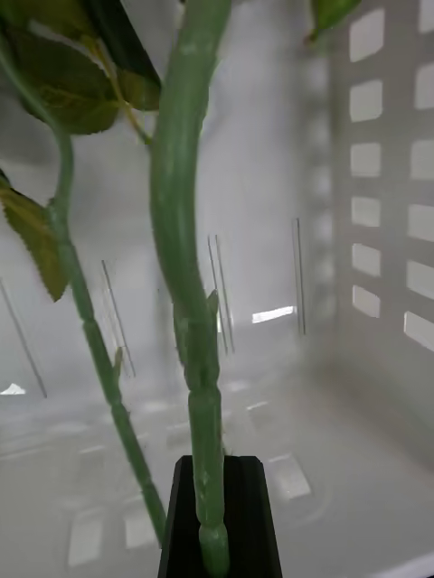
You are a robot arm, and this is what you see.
- point <75, 263> rearward offset from point <395, 116>: 2.9cm.
- point <18, 287> z-depth: 17.2cm.
- distance from the white slotted box at <380, 208> to point <170, 462>: 16.6cm.
- 3D distance between point <18, 287> and point <33, 293>: 0.7cm.
- point-to-point distance point <75, 263>–point <33, 172>: 4.5cm.
- farther object (point <33, 172> | point <355, 390>): Point <355, 390>.
